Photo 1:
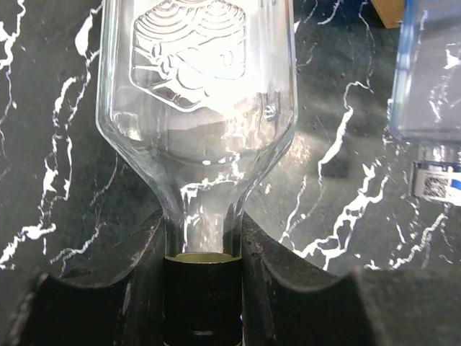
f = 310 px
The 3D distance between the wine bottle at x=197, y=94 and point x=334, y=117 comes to 7 inches.
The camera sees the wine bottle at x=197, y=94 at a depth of 4 inches.
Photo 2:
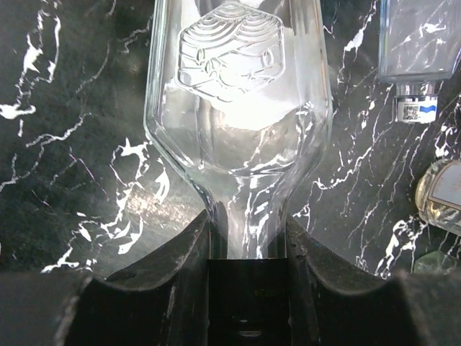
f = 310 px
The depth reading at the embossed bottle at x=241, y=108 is 4 inches.
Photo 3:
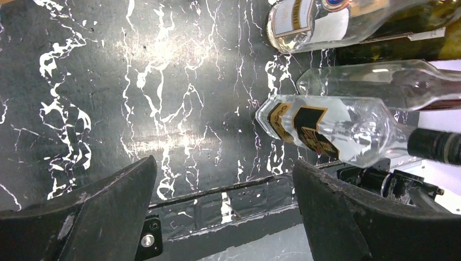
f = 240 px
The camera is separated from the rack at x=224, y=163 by 16 inches.
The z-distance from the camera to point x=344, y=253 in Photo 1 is 10 inches.
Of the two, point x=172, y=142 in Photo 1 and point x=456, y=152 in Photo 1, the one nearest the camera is point x=172, y=142 in Photo 1.
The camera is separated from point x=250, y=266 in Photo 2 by 4 inches.
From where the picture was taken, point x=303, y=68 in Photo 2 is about 4 inches away.
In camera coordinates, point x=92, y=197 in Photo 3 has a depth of 3 inches.
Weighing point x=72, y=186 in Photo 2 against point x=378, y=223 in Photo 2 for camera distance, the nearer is point x=72, y=186 in Photo 2.
